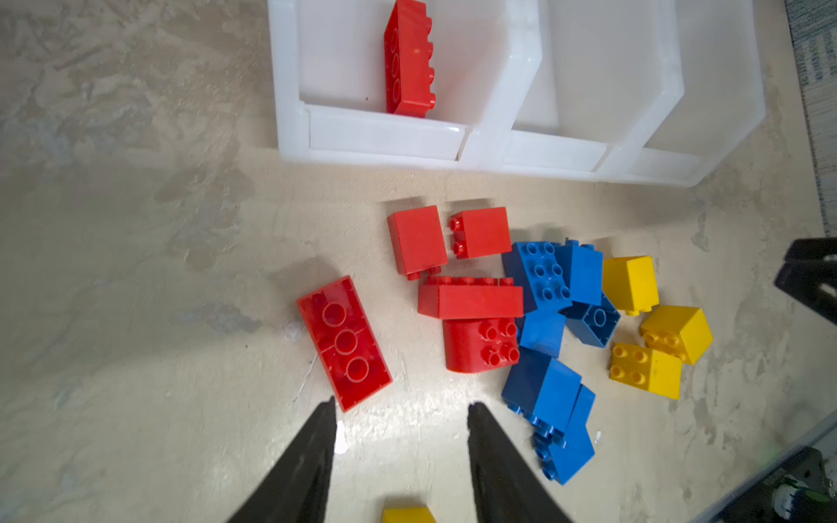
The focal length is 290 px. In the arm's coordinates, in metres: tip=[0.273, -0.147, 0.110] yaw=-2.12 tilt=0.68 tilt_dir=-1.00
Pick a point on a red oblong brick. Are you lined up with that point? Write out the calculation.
Red oblong brick: pixel (345, 341)
Where the gripper would land if lowered vertically: (355, 368)
Error right in the picture ≈ -0.007 m
Error up in the picture ≈ 0.015 m
Picture right, in the arm's axes = (cos(yaw), sin(yaw)) = (cos(-2.12), sin(-2.12)) = (-0.522, -0.853)
Picture up, in the arm's axes = (-sin(yaw), cos(yaw)) = (0.853, -0.522)
Move = error right × picture right + error up × picture up = -0.007 × (-0.522, -0.853) + 0.015 × (0.853, -0.522) = (0.016, -0.002) m
Target = tip + move = (0.273, -0.147) + (0.016, -0.002) = (0.289, -0.149) m
Length of the move = √(0.016² + (-0.002)²) = 0.016 m
Lined up (within 0.02 m)? 0.016 < 0.02, so yes
